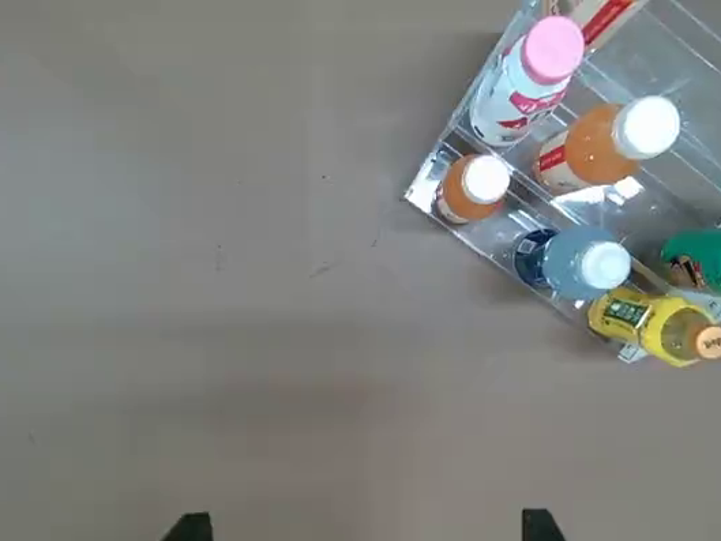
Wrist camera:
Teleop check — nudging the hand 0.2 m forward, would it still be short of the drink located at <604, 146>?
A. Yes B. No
A
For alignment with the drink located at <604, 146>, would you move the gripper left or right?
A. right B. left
A
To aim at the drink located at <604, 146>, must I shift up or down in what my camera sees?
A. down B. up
B
